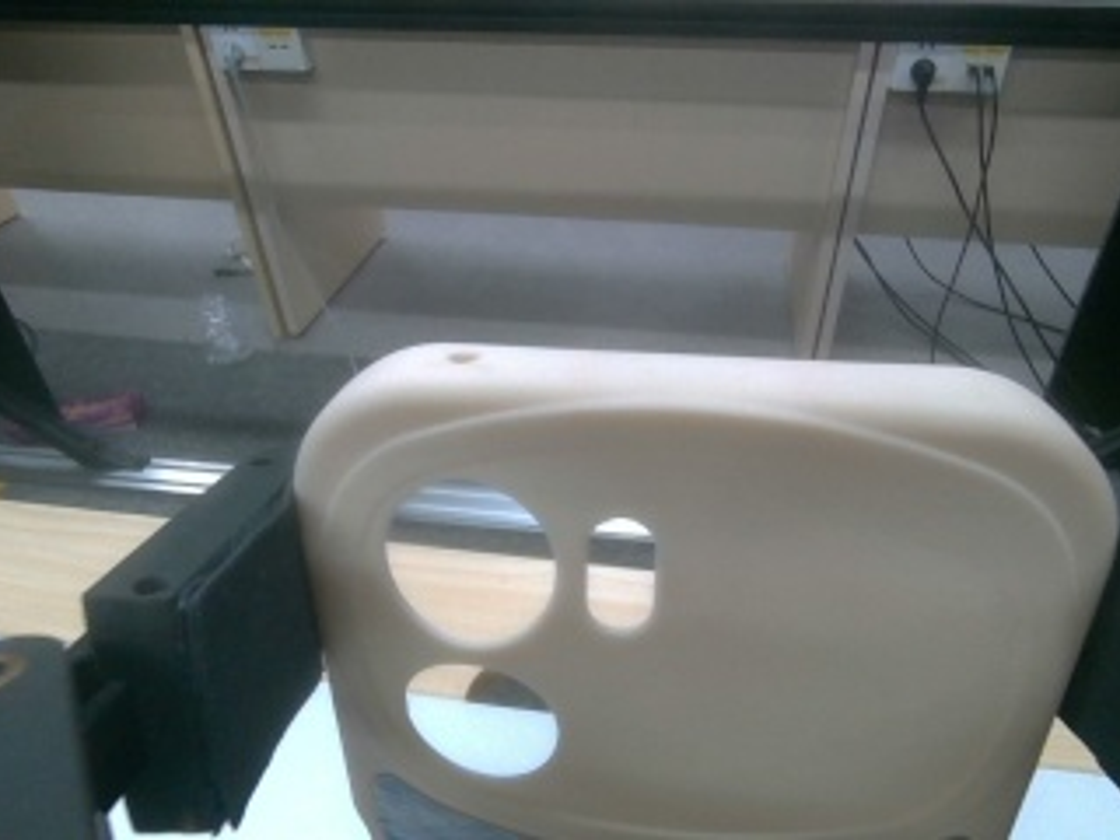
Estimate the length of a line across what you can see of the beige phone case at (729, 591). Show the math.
Physical size ≈ 8.0 cm
Edge pixels: (316, 591), (1100, 591)
Size in the image = 1100 − 316 = 784 px
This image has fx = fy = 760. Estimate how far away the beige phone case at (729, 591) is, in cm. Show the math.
Depth = focal length × physical size / size in the image = 760 × 8.0 / 784 = 7.8 cm
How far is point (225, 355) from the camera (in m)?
1.710
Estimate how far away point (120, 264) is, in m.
2.071
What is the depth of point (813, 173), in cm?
138.8
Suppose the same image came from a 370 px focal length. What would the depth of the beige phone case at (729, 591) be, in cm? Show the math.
Depth = focal length × physical size / size in the image = 370 × 8.0 / 784 = 3.8 cm
